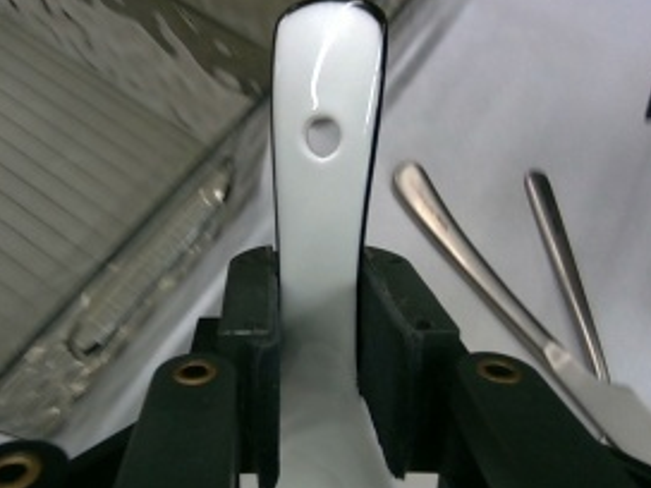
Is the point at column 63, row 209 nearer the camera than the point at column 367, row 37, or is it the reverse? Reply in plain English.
The point at column 367, row 37, by the look of it.
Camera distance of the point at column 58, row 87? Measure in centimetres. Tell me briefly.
24.9 centimeters from the camera.
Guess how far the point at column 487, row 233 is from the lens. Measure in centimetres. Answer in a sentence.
I'd estimate 26.4 centimeters.
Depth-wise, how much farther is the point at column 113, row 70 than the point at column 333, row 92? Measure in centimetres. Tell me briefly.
16.6 centimeters farther.
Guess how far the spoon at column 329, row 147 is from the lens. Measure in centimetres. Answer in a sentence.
I'd say 8.3 centimeters.
